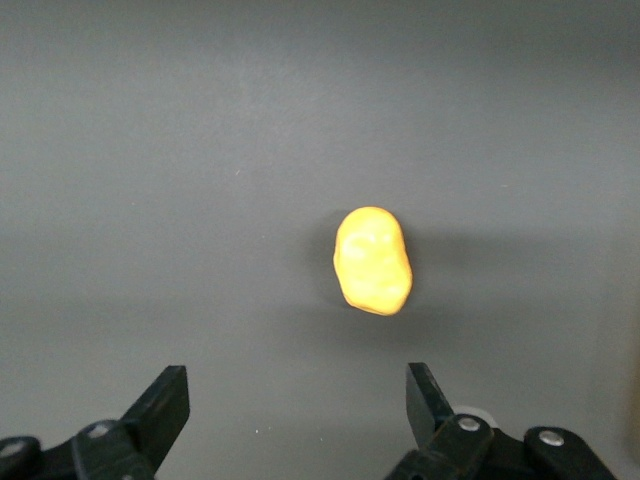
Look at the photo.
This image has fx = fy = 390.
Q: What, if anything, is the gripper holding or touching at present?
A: Nothing.
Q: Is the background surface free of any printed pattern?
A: Yes, it is plain.
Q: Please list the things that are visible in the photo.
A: A smooth, rounded yellow object, a grey surface and two black gripper fingers with metal screws are visible.
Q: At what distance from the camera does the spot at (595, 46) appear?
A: Roughly 31.5 cm.
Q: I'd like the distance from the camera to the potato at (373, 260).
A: Its depth is about 32.0 cm.
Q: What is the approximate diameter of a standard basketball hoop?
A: A standard basketball hoop has an inner diameter of about 46 centimetres (18 inches).
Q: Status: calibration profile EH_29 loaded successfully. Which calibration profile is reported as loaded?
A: EH_29
